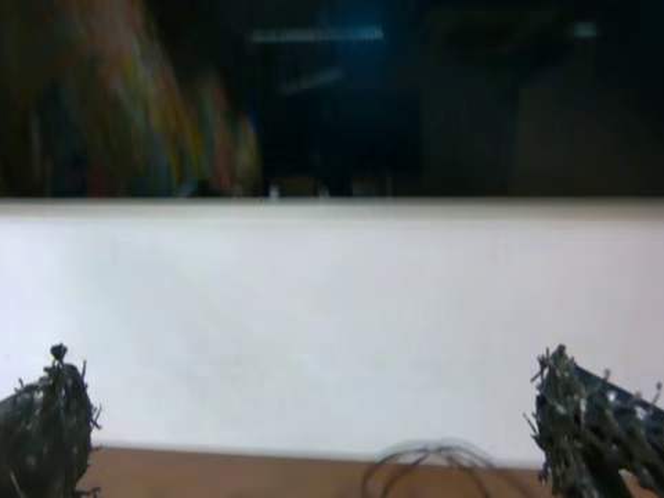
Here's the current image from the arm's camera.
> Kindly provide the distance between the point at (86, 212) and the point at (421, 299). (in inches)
The Euclidean distance from the point at (86, 212) to the point at (421, 299) measures 20.3 inches.
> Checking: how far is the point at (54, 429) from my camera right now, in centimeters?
The z-distance from the camera to the point at (54, 429) is 8.1 centimeters.
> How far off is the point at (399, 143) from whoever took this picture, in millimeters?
From the lens, the point at (399, 143) is about 801 millimeters away.
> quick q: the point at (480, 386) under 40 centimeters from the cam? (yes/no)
No.
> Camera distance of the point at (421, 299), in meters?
Seen from the camera, the point at (421, 299) lies at a depth of 0.649 meters.
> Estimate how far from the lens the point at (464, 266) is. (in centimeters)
The point at (464, 266) is at a depth of 64.3 centimeters.
